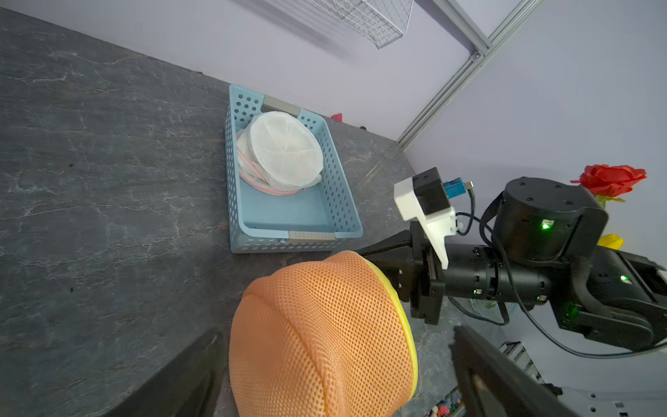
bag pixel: (322, 336)
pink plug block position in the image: not in view
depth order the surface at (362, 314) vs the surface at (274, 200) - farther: surface at (274, 200)
